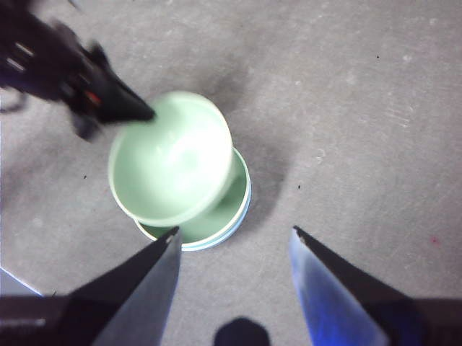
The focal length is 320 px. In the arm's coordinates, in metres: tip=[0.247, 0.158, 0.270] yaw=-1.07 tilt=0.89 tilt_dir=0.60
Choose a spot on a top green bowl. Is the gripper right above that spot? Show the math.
Top green bowl: pixel (170, 160)
Spot straight below the gripper: (261, 311)
Gap right in the image ≈ -0.093 m
Gap up in the image ≈ 0.147 m
Image right, in the arm's axes = (cos(yaw), sin(yaw)) = (cos(-1.07), sin(-1.07)) = (0.480, -0.877)
Image up, in the arm's axes = (-sin(yaw), cos(yaw)) = (0.877, 0.480)
Move = gap right * image right + gap up * image up = -0.093 * (0.480, -0.877) + 0.147 * (0.877, 0.480) = (0.084, 0.152) m
Goal = tip + move = (0.247, 0.158) + (0.084, 0.152) = (0.331, 0.310) m
Distance to move = sqrt(0.084^2 + 0.152^2) = 0.174 m
Lined up (within 0.02 m)? 0.174 >= 0.02, so no
